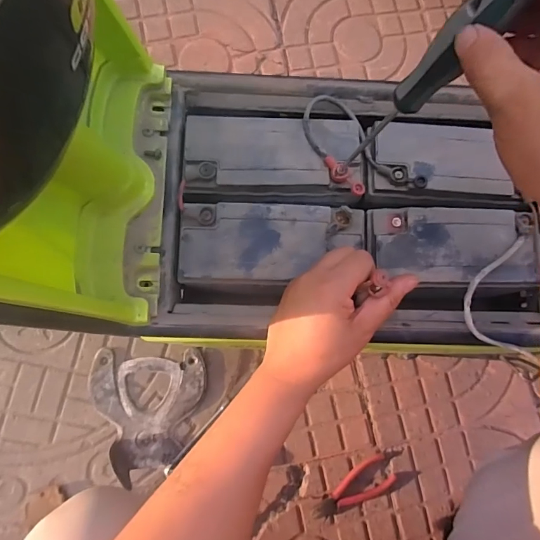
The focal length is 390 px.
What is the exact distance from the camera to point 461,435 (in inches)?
24.81

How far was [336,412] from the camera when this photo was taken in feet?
2.087

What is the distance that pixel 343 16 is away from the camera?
0.780 m

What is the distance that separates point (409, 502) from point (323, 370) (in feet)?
1.563

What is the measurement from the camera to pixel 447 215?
0.363 metres

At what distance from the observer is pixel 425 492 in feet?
1.989

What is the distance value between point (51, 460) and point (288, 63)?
80.2 centimetres

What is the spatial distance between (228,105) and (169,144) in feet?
0.257

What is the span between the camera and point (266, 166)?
37.6 cm

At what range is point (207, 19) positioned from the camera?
75.8 centimetres

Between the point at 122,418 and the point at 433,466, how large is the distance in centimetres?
52.1

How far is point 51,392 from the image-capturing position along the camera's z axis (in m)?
0.630

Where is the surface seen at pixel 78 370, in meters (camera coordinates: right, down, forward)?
(-0.312, 0.165, 0.637)

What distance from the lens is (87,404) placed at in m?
0.625

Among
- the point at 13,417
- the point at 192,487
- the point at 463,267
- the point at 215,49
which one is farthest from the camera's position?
the point at 215,49

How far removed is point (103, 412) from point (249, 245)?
1.464 feet

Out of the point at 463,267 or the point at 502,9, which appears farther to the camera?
the point at 463,267

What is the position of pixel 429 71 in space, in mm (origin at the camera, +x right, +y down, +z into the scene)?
(97, -120, 237)

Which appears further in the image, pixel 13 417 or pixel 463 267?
pixel 13 417

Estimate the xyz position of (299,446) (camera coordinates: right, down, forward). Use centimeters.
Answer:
(4.9, 29.4, 62.4)

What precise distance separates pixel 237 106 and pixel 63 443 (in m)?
0.575

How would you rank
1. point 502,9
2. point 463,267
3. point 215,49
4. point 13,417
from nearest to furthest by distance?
point 502,9, point 463,267, point 13,417, point 215,49

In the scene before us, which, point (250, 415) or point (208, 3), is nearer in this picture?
point (250, 415)
